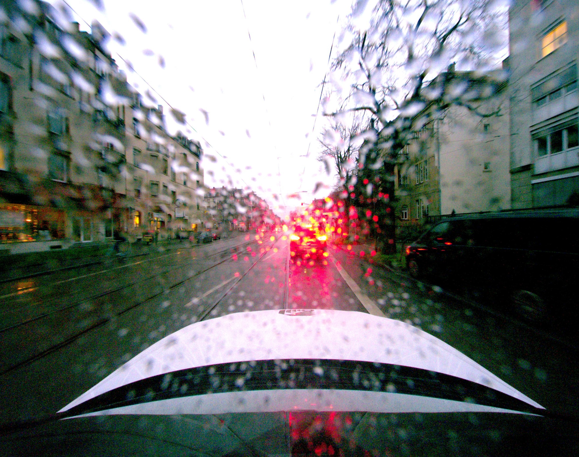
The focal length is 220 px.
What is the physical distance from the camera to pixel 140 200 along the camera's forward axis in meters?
25.1

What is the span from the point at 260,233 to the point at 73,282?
45.6 m

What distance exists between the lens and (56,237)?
19530mm

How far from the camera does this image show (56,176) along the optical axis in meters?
16.4

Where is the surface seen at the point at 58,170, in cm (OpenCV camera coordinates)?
(-2013, -480, 1853)

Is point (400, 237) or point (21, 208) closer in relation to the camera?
point (21, 208)

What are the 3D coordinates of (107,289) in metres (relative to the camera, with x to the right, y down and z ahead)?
(-5.00, 1.65, 5.82)

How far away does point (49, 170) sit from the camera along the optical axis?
51.2 feet

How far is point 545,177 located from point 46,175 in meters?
32.1

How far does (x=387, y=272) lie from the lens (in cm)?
765

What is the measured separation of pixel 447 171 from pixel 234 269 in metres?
23.3

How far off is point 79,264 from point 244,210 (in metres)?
65.4

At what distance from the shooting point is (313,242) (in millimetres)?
10392

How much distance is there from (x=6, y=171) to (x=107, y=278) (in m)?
13.9

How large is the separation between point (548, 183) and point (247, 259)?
56.9ft

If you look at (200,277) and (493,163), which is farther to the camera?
(493,163)

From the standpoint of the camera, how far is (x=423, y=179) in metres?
23.8

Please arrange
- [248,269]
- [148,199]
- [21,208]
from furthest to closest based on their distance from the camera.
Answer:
[148,199] > [21,208] > [248,269]

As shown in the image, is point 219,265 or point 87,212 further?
point 87,212

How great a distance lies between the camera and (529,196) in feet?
43.6

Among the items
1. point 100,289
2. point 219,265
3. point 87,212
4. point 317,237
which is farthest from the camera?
point 87,212

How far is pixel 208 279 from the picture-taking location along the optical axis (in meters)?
6.47

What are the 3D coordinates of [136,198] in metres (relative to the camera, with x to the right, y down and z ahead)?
(-17.67, -3.22, 24.31)
